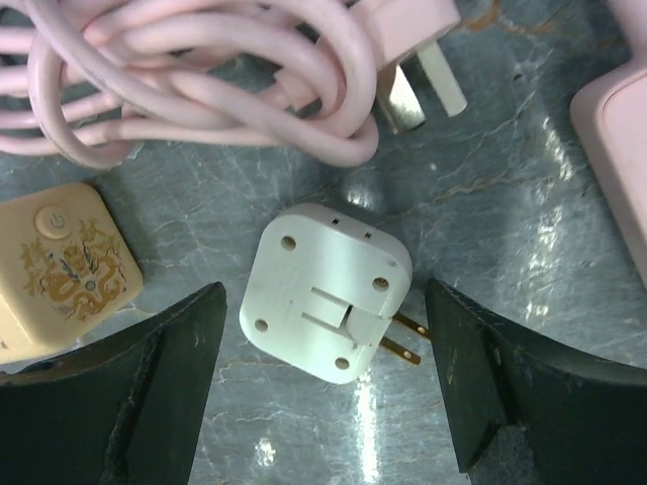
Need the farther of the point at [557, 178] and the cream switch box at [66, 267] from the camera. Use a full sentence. When the point at [557, 178] and the cream switch box at [66, 267] are compared by camera distance, the farther is the cream switch box at [66, 267].
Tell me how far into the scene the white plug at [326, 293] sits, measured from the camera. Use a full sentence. Looking through the camera, the white plug at [326, 293] is about 0.146 metres away.
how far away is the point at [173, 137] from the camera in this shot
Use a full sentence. Along the camera's viewing axis, the point at [173, 137] is 0.138 metres out.
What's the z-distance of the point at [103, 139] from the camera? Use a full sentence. Relative to the camera, the point at [103, 139] sits at a depth of 0.144 metres.
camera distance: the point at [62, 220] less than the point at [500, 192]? No
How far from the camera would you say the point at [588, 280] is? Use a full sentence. From where the picture was taken, the point at [588, 280] is about 0.135 metres away.
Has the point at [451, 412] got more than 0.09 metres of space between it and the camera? Yes
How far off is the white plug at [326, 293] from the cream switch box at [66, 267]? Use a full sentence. Measured in 3D, the distance from the cream switch box at [66, 267] to the white plug at [326, 293] is 0.101 metres.
